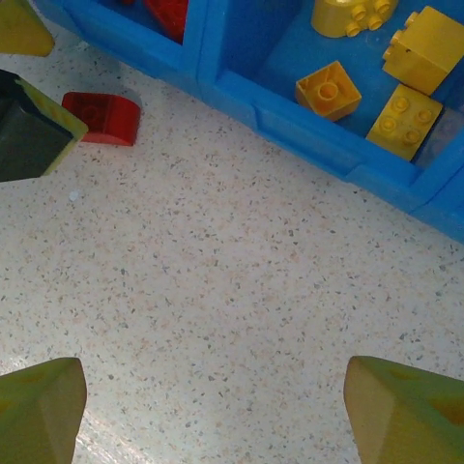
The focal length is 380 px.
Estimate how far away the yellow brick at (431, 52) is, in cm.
24.5
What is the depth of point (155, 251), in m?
0.276
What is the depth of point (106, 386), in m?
0.265
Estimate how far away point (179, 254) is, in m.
0.273
